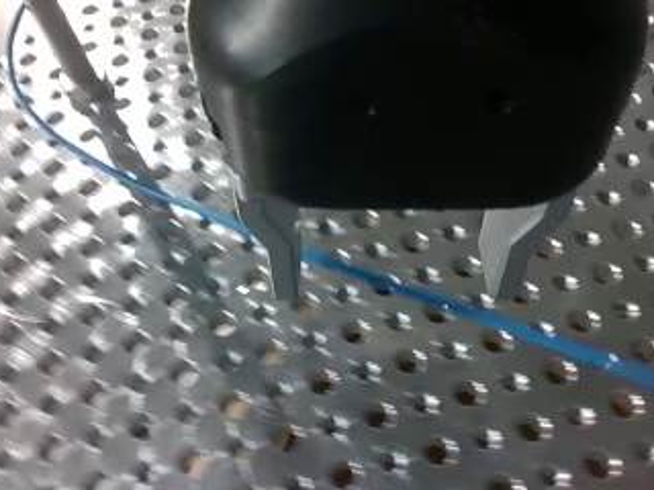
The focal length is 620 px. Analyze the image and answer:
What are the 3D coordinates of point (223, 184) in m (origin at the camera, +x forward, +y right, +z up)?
(0.242, -0.040, 0.023)

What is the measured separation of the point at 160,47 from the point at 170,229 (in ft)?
0.339

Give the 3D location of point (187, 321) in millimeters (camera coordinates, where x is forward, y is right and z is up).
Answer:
(211, -47, -26)

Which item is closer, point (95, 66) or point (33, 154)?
point (33, 154)

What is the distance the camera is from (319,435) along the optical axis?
0.185m

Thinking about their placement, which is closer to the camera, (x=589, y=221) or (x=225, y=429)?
(x=225, y=429)

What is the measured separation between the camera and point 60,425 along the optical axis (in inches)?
7.71

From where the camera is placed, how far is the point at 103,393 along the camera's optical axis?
20.0 cm

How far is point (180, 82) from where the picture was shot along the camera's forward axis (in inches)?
10.85

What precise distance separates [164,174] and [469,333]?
0.436 feet

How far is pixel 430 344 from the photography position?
7.74 inches

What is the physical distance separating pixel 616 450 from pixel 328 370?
0.285 feet

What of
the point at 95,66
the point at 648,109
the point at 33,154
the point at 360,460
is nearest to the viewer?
the point at 360,460

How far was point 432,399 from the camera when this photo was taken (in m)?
0.187

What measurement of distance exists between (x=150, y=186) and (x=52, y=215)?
0.125 ft

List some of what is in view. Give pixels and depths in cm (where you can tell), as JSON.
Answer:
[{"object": "slim metal post", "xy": [74, 52], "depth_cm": 25.9}, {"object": "blue cable", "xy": [520, 329]}]

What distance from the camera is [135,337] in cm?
21.0

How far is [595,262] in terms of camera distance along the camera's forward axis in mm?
206
